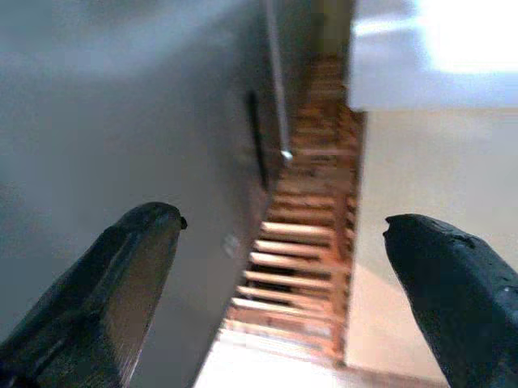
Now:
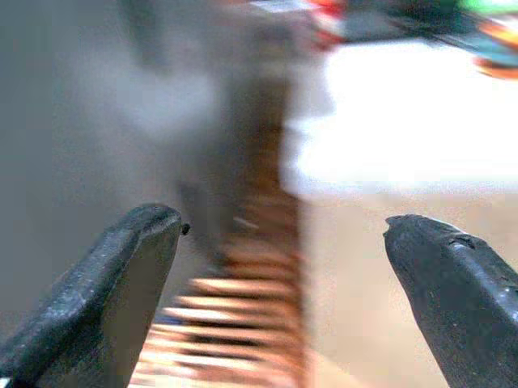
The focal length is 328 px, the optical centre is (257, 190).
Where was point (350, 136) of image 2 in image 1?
[433, 39]
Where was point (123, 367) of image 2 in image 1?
on the gripper
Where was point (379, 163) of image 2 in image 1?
[478, 66]
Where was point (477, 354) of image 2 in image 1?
on the gripper
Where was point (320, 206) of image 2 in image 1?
[387, 128]
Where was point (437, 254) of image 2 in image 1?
on the gripper
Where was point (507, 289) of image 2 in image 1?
on the gripper
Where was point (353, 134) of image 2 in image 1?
[436, 37]
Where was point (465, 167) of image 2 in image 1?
out of view
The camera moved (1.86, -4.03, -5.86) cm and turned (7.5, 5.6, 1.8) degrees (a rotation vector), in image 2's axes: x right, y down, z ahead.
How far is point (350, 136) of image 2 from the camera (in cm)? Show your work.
In image 1: (433, 39)
Lens distortion: small
Without the rotation = (433, 39) rotated by (-7.5, -5.6, -1.8) degrees = (383, 89)
Shift in y = 89 - 136 = -47 px
Pixels from centre = 89 - 190 = -101 px
Depth = (focal length * move down - pixels from centre * move ahead) / shift = (328 * (-4.03) - (-101) * (-5.86)) / (-47) = (-1321.84 - 591.86) / (-47) = -1913.7 / (-47) = 40.7 cm
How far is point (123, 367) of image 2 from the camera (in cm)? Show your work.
In image 1: it moves with the camera, so can't triangulate
Estimated depth ~ 6.6 cm
